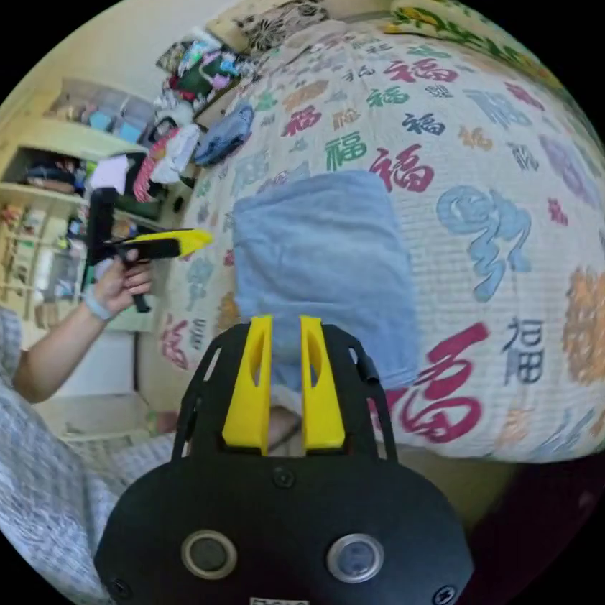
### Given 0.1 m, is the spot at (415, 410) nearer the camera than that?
nope

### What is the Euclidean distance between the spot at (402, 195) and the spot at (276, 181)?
27.5 cm

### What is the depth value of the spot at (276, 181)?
40.9 cm

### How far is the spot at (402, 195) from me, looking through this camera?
25.9 cm

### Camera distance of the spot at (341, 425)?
6.1 cm

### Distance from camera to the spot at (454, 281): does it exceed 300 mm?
nope

